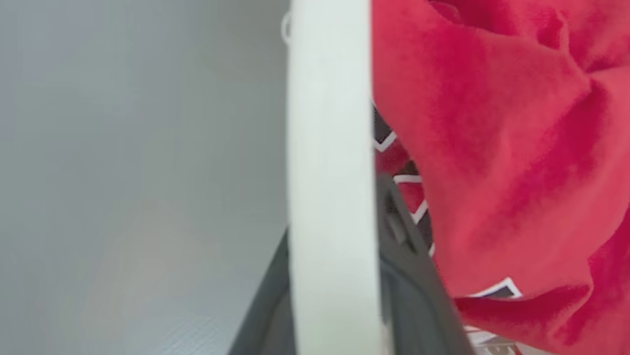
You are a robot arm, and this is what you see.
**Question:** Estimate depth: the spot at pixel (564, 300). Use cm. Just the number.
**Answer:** 15.3

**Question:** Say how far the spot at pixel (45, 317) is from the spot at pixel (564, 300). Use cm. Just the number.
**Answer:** 23.3

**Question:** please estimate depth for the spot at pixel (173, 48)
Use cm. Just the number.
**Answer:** 22.6

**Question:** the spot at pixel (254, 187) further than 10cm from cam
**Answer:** yes

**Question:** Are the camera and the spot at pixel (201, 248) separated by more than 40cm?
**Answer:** no

